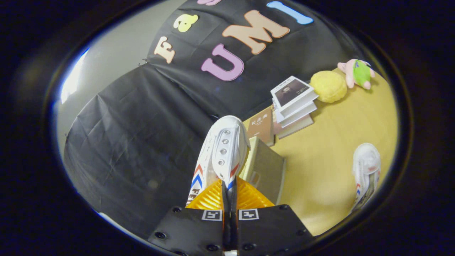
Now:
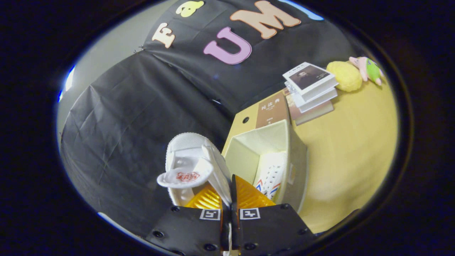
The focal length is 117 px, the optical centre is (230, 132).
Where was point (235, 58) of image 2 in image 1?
[229, 75]
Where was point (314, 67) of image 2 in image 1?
[297, 81]
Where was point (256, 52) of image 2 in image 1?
[248, 68]
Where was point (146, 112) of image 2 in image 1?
[151, 125]
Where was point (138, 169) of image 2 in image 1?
[142, 175]
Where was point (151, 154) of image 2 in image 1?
[154, 163]
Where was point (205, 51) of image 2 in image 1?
[203, 68]
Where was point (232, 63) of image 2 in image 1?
[227, 80]
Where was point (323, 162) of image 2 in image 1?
[296, 173]
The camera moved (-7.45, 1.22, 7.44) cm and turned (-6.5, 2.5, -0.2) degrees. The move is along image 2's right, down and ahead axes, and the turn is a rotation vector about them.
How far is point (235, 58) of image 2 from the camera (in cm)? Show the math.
Same point in image 1: (229, 75)
Lens distortion: too large to triangulate
Depth by eye ~ 72.5 cm
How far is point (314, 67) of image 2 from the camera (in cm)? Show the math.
Same point in image 1: (297, 81)
Lens distortion: too large to triangulate
Depth by eye ~ 33.6 cm
